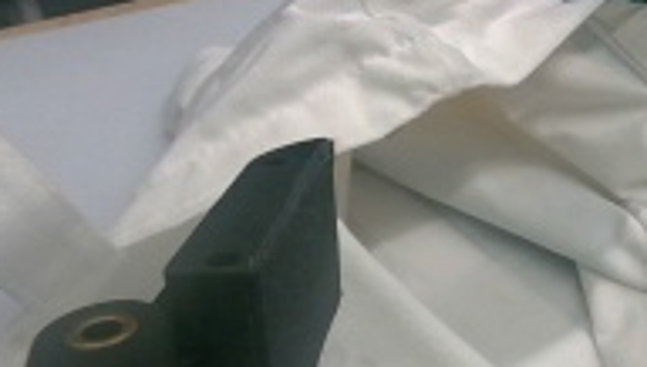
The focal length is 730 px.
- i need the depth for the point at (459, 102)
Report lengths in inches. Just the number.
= 11.3
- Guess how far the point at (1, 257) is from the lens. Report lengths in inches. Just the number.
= 7.2
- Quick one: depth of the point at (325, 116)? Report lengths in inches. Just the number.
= 8.7
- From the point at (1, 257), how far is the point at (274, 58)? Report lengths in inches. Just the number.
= 3.6
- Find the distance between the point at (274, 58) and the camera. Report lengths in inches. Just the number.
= 9.1
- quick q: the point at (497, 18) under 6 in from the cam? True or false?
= false
